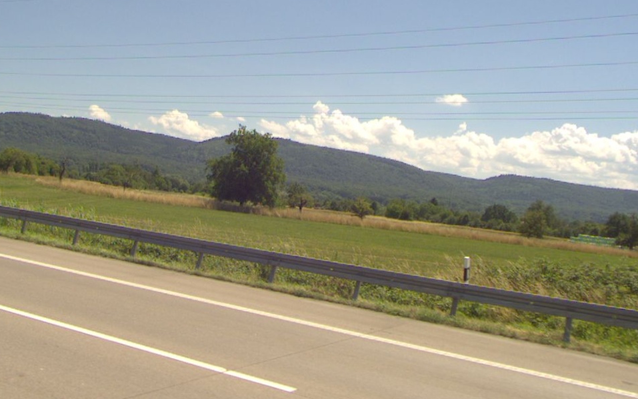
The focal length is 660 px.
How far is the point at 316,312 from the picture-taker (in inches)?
447

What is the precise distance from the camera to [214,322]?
8681 mm

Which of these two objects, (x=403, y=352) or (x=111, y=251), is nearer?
(x=403, y=352)

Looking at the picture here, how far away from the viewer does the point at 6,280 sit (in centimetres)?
958

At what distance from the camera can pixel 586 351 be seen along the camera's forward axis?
1149 centimetres

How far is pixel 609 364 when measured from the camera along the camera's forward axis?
34.5 ft

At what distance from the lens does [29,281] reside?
384 inches

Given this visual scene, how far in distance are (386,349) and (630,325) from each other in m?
5.49

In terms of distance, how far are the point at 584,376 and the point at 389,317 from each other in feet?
12.4

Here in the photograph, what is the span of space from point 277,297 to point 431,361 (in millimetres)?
4759

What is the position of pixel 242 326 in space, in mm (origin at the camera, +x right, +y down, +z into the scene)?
(-1046, 1647, 8812)

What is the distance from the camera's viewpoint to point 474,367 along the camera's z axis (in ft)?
27.8

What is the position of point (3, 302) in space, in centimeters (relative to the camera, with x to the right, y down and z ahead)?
(-393, 123, 772)

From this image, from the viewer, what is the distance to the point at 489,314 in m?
15.2

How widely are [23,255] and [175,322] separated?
6667 millimetres

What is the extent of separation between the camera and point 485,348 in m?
10.2

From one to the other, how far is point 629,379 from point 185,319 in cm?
596

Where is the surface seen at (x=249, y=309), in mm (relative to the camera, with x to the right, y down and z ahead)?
(-1126, 1697, 10479)

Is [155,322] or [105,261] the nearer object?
[155,322]

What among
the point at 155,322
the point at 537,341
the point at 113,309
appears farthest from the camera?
the point at 537,341

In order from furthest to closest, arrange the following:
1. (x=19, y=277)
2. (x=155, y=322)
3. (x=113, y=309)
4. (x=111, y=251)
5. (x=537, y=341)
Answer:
(x=111, y=251)
(x=537, y=341)
(x=19, y=277)
(x=113, y=309)
(x=155, y=322)

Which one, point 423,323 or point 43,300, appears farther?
point 423,323

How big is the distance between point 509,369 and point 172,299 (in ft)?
16.2
